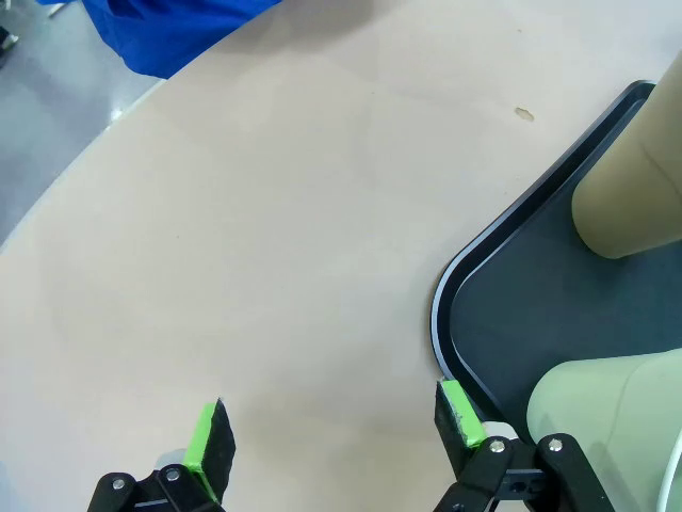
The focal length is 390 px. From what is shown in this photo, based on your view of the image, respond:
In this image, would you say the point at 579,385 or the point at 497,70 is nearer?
the point at 579,385

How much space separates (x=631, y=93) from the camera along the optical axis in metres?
0.245

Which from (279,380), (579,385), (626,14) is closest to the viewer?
(579,385)

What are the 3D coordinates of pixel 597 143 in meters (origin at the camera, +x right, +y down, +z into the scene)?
(0.201, -0.090, 0.243)

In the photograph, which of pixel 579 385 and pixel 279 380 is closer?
pixel 579 385

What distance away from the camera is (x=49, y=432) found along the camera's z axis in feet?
0.841

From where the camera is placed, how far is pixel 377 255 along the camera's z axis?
252 mm

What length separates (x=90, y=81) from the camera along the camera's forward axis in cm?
134.2

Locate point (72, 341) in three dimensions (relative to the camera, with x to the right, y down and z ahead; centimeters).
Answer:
(-22.4, 7.0, 26.8)

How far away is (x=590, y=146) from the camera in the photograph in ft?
0.795

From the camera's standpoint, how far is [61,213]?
0.958 ft

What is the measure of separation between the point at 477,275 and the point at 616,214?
3.86 inches

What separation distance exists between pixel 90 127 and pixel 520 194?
1649 millimetres

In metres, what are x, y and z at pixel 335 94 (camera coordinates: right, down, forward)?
(-0.002, -0.126, 0.278)

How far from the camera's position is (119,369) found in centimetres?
25.9

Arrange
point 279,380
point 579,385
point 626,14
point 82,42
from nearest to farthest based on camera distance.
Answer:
point 579,385, point 279,380, point 626,14, point 82,42

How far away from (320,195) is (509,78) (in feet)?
0.593

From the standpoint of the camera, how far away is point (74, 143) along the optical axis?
1.304m

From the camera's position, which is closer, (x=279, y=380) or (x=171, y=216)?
(x=279, y=380)

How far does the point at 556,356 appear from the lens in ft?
0.731

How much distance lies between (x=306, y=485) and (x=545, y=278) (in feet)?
0.697

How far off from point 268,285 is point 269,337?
1.38 inches

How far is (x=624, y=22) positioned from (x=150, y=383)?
0.556 m
